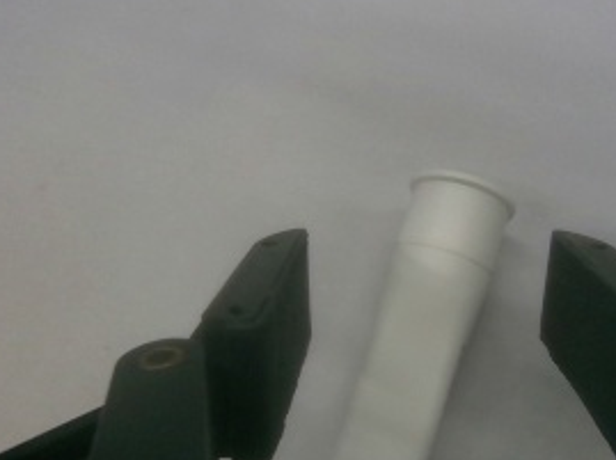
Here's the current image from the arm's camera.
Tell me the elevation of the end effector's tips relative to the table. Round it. ~2 cm
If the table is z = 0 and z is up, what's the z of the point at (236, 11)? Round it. ~0 cm
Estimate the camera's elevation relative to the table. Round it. ~13 cm
